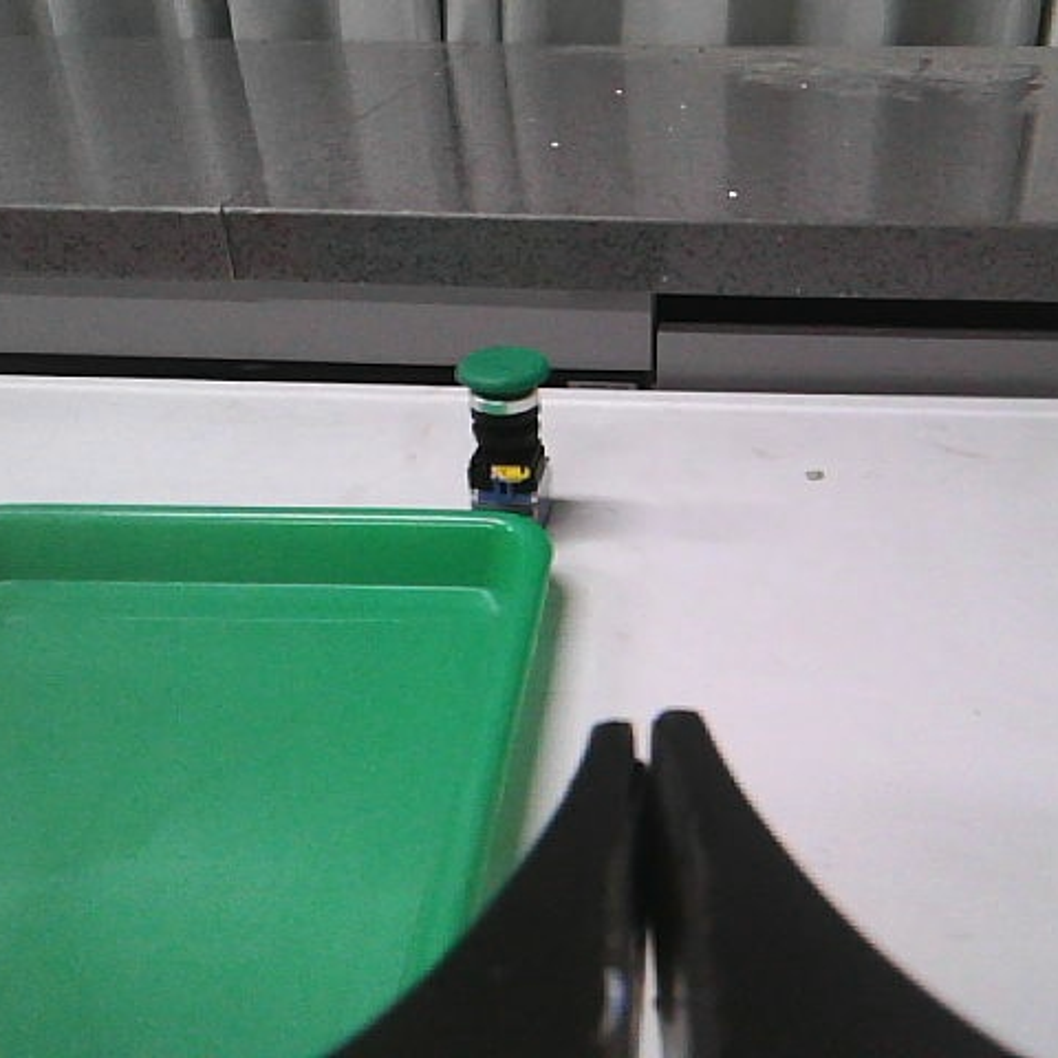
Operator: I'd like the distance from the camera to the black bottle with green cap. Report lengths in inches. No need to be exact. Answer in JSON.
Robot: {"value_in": 18}
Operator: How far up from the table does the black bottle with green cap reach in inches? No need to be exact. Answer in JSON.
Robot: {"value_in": 3}
